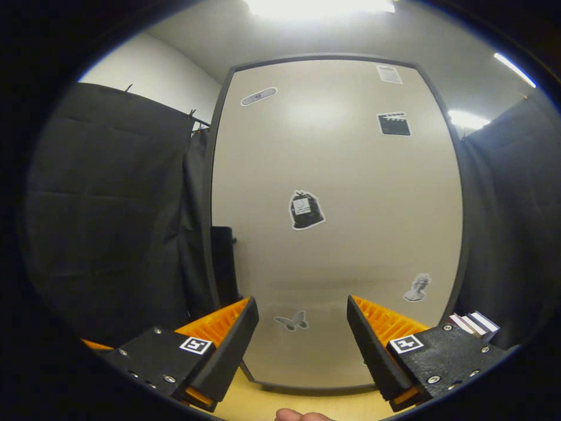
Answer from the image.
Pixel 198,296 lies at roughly 91.0 cm from the camera.
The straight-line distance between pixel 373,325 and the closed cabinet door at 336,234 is 15.9 cm.
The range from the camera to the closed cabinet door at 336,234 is 23.7 cm.
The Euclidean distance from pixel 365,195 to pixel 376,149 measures 7.8 cm.
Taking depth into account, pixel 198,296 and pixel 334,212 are 103.3 cm apart.
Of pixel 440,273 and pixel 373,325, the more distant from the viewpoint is pixel 440,273.
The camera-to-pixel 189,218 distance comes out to 99.5 cm.
